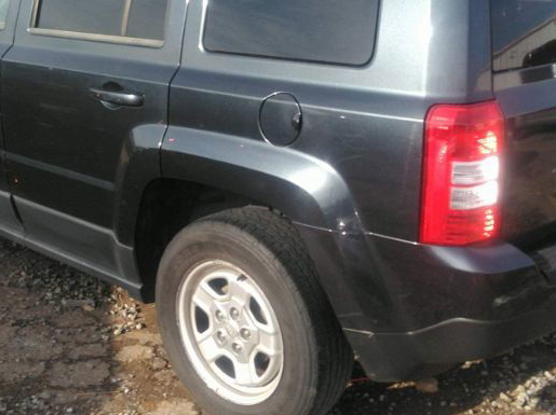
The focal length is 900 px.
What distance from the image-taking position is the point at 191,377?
11.0 feet

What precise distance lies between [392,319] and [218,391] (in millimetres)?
844

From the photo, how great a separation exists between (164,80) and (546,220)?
1.36m

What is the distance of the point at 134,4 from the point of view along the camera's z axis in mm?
3348

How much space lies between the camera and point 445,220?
256cm

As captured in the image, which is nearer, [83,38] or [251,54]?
[251,54]

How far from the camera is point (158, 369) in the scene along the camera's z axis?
3.72 metres

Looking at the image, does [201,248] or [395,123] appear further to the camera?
[201,248]

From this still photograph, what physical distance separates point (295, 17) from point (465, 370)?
1659mm

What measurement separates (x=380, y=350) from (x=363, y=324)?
99mm

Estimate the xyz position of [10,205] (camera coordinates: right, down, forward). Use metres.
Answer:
(-1.20, -0.01, 4.01)

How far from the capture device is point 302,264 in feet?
9.39

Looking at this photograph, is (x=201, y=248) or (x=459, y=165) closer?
(x=459, y=165)

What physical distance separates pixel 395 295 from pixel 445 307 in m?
0.15

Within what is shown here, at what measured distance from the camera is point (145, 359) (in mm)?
3789

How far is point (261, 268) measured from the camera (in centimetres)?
290

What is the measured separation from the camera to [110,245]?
3.54m

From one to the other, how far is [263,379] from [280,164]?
80 cm

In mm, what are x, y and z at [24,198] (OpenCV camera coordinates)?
(-1106, -38, 3904)

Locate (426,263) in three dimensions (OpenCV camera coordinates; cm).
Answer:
(42, 16, 260)

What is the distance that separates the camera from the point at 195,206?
3.35 m
